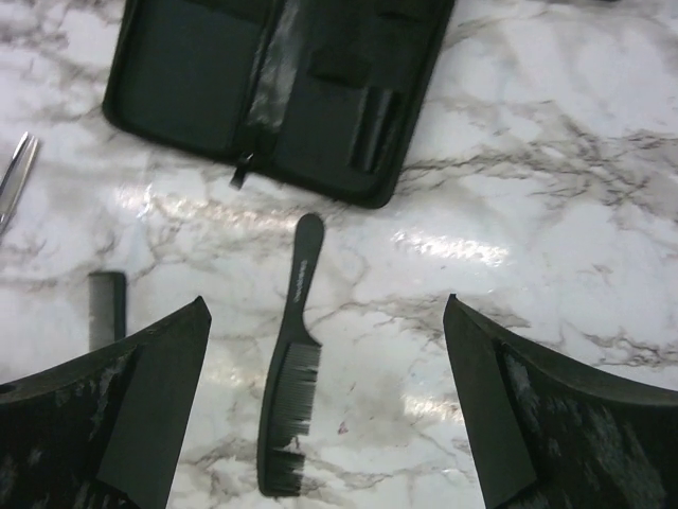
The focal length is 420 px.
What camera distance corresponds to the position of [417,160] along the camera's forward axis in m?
0.305

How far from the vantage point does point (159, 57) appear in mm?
283

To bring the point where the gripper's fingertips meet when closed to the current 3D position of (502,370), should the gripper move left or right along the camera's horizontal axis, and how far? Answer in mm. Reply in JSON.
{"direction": "right", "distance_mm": 44}

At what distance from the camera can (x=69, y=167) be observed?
311mm

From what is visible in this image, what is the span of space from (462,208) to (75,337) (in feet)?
0.989

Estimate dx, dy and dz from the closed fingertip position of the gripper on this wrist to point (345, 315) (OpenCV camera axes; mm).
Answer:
(9, 23, 154)

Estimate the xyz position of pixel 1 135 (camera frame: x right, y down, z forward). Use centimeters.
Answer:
(-25.9, -9.2, 31.3)

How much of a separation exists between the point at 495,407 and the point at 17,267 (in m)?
0.351

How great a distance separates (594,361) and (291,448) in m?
0.228

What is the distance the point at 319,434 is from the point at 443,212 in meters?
0.184

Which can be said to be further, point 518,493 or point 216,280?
point 216,280

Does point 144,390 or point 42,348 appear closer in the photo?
point 144,390

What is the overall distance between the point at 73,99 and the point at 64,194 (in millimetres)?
73

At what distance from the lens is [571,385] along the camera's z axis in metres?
0.074

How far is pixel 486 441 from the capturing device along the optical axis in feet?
0.354

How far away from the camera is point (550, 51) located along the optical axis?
0.306 m

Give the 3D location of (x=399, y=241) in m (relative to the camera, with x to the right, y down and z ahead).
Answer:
(0.042, -0.011, 0.304)

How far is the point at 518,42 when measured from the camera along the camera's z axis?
30.6cm

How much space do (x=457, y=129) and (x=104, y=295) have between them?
288 mm

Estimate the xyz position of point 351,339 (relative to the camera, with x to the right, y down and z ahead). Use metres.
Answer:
(0.007, 0.060, 0.302)

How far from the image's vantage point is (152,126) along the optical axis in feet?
0.949

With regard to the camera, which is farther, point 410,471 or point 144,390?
point 410,471

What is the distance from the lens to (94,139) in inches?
12.24

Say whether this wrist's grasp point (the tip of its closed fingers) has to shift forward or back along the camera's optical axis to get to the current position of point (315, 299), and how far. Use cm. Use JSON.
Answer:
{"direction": "forward", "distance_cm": 15.4}

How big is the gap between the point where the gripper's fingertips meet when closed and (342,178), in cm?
15.2
